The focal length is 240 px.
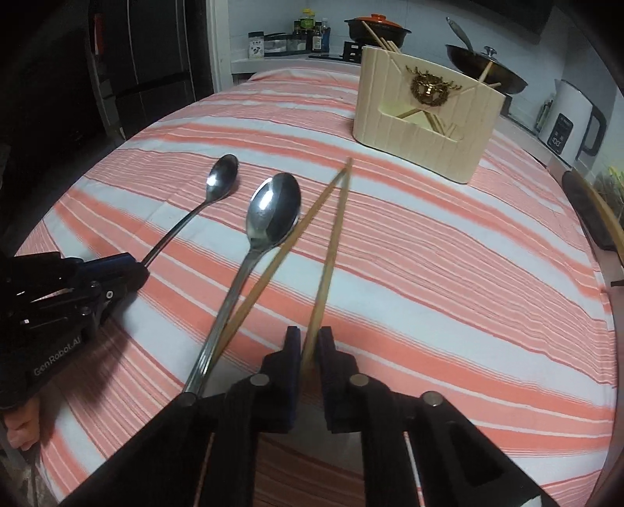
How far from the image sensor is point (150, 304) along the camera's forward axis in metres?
0.133

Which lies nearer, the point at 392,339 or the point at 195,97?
the point at 392,339

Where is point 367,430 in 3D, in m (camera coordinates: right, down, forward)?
(0.017, 0.047, 0.057)

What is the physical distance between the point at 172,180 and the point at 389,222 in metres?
0.217

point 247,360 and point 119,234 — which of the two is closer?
point 247,360

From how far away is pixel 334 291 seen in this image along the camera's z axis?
0.143m

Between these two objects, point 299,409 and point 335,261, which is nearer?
point 299,409

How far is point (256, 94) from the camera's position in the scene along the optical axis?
389 mm

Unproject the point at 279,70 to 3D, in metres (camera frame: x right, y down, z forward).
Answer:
(-0.083, -0.570, 0.504)

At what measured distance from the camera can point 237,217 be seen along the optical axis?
178 mm

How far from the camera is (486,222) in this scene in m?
0.188

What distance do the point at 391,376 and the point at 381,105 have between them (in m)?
0.256

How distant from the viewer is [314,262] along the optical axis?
0.508 feet

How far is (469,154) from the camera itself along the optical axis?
0.193m

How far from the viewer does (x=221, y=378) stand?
0.111 metres

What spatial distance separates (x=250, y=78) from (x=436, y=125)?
613 mm

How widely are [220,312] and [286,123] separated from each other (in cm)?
27.6

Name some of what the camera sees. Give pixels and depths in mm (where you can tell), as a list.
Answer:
- cream utensil holder (424, 129): 201 mm
- loose chopstick (272, 268): 151 mm
- large spoon (275, 210): 160 mm
- dark board (588, 210)
